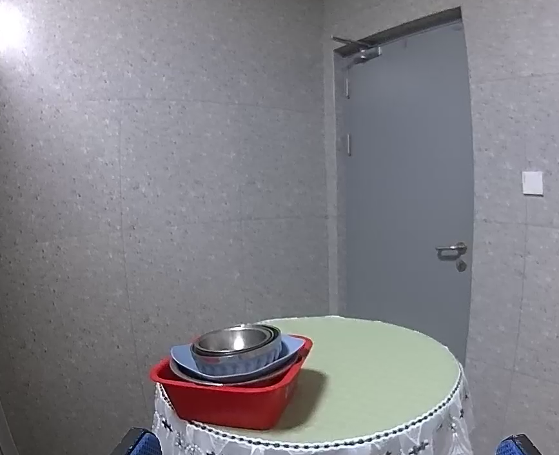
Any idea how far the round table @ (377, 377) is from the grey door @ (405, 197)?
1.49 meters

From where this photo was taken, how far away is point (87, 201)?
1.73 meters

From the blue dish @ (273, 368), how far is point (327, 95)?
2.15 meters

How much distance separates the camera from the round table @ (377, 377)?
0.70 meters

Distance, the red plastic basin @ (232, 397) to point (18, 222)?
1.53 meters

Work out how far point (285, 163) is from the camera's viewpoint.
2.35 meters

Measure how far point (136, 90) and point (48, 153) are from each other.
0.52 meters

